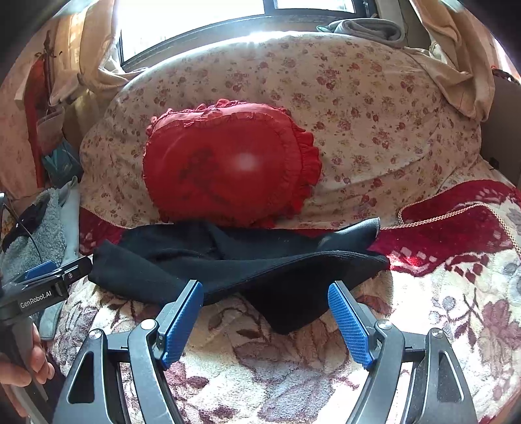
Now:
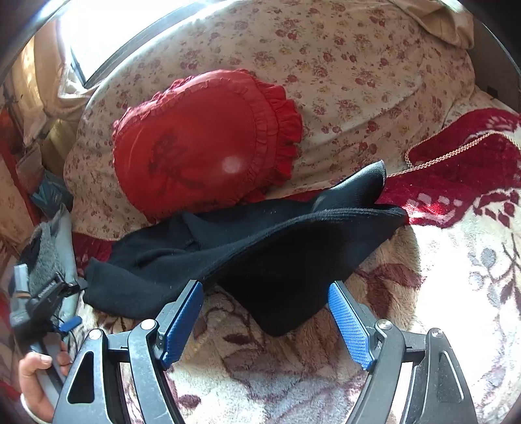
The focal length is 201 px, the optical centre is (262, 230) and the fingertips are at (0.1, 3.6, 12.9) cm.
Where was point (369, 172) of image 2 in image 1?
[367, 225]
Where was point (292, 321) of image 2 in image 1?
[295, 324]
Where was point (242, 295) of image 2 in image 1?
[257, 301]
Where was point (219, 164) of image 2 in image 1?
[246, 188]
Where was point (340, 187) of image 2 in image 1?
[343, 233]
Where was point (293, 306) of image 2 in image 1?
[298, 313]
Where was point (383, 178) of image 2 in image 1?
[377, 232]
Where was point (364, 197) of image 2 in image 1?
[360, 244]
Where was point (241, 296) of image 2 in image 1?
[256, 301]
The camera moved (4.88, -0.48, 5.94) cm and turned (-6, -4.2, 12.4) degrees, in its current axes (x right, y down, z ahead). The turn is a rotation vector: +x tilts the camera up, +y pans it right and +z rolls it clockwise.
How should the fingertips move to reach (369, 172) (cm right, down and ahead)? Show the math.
Same point in image 1: (367, 225)
Lens distortion: noticeable, but triangulation still works here
With the camera's turn undone = (367, 225) rotated by (6, 4.2, -12.4) degrees = (382, 178)
Shift in x = 382 - 369 = 13 px
Pixels from centre = 382 - 262 = 120 px
Depth = (focal length · move right - pixels from centre · move ahead) / shift = (201 · 4.88 - 120 · 5.94) / 13 = (980.88 - 712.8) / 13 = 268.08 / 13 = 20.6 cm
Right of the camera ≈ 12.7 cm
Down from the camera ≈ -6.9 cm
From the fingertips = (right, down, depth) - fingertips = (12.7, -6.9, 20.6) - (0.1, 3.6, 12.9) = (12.6, -10.5, 7.7) cm
If I closed now, would that point be between the fingertips? no
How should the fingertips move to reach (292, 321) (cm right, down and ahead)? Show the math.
Same point in image 1: (295, 324)
Lens distortion: too large to triangulate
Depth ≈ 16.4 cm
Right of the camera ≈ 2.7 cm
Down from the camera ≈ 8.0 cm
From the fingertips = (right, down, depth) - fingertips = (2.7, 8.0, 16.4) - (0.1, 3.6, 12.9) = (2.6, 4.4, 3.5) cm
If I closed now, would that point be between the fingertips? no
